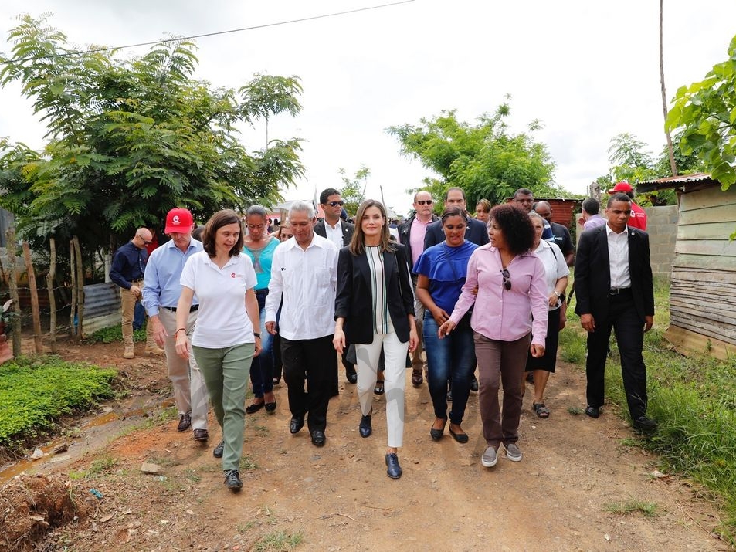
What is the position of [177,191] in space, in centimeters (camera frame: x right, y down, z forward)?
(-308, -136, 807)

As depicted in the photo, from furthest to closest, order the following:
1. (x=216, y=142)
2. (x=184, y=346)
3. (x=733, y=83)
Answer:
1. (x=216, y=142)
2. (x=184, y=346)
3. (x=733, y=83)

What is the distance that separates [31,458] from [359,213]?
3971 millimetres

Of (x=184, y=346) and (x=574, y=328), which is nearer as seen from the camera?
(x=184, y=346)

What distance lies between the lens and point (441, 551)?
9.53 ft

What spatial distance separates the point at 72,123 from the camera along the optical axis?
8403mm

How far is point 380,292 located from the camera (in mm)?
3907

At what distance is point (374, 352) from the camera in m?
4.02

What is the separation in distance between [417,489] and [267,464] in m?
1.25

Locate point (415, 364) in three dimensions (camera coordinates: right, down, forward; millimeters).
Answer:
(550, 1033, 5780)

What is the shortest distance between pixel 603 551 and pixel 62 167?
29.8 feet

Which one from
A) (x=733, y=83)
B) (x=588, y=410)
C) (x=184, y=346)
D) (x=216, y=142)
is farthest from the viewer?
(x=216, y=142)

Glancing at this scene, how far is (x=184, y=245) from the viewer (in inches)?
190

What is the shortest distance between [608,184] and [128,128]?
16.7 meters

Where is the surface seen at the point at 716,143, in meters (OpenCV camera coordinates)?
(2.23, -0.84, 3.15)

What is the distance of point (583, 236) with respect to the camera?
4.56 meters

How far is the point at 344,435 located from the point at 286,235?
2537mm

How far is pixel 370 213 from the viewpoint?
3871 mm

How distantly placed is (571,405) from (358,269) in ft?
9.16

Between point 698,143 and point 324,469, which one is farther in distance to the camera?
point 324,469

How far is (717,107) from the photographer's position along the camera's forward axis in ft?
10.3

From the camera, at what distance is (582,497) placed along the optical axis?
344cm
